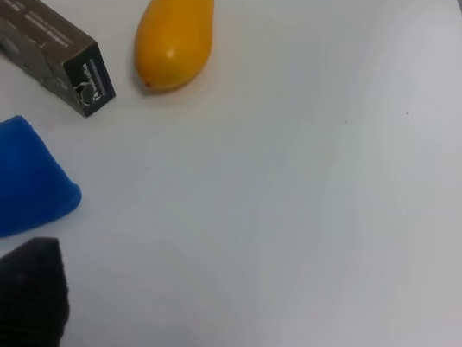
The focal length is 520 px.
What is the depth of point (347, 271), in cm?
37.7
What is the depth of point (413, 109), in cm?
46.4
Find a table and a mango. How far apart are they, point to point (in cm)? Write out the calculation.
Table: at (345, 149), depth ≈ 43.9 cm
Mango: at (174, 35), depth ≈ 43.9 cm
Gap across the image ≈ 17.3 cm
Depth gap = 43.9 - 43.9 = 0.0 cm
Straight-line distance = √(gap across the image² + depth gap²) = √(17.3² + 0.0²) = 17.3 cm
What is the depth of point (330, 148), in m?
0.440
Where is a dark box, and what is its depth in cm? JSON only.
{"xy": [52, 53], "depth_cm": 40.6}
